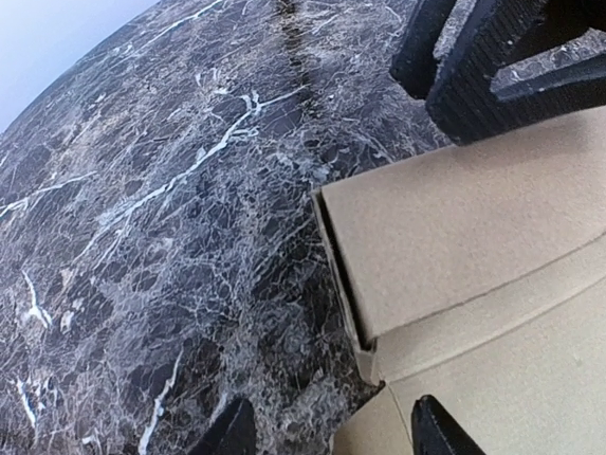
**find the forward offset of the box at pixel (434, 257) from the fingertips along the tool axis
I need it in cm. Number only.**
1.8

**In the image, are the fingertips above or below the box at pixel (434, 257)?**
below

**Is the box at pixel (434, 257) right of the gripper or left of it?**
right

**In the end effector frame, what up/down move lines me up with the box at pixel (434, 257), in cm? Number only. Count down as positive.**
-4.2

